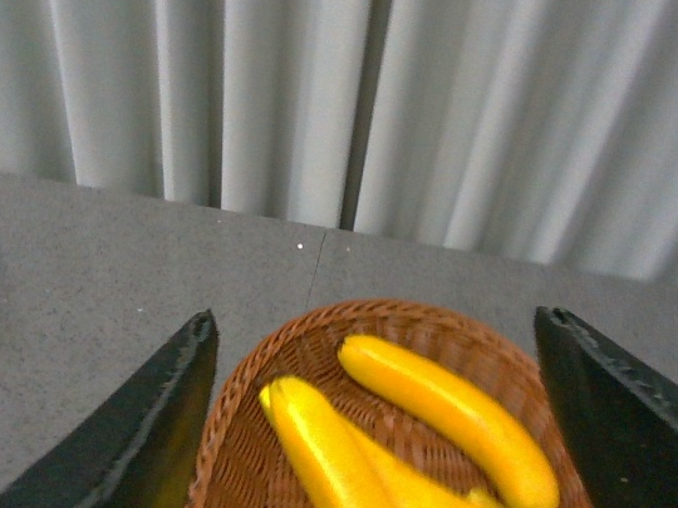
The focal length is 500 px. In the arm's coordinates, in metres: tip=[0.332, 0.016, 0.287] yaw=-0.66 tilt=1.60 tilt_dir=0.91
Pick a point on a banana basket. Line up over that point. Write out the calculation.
Banana basket: at (293, 407)
Where the gripper would land: below the image
Gap right in the image: about -0.010 m
Gap up in the image: about 0.133 m
Image right, in the arm's axes = (cos(yaw), sin(yaw)) = (cos(-0.66), sin(-0.66)) = (0.790, -0.613)
Image up, in the arm's axes = (-sin(yaw), cos(yaw)) = (0.613, 0.790)
Move = gap right * image right + gap up * image up = -0.010 * (0.790, -0.613) + 0.133 * (0.613, 0.790) = (0.074, 0.111) m
Goal = tip + move = (0.332, 0.016) + (0.074, 0.111) = (0.406, 0.127) m
Length of the move = sqrt(0.074^2 + 0.111^2) = 0.133 m
Already lined up (within 0.02 m)? 0.133 >= 0.02, so no
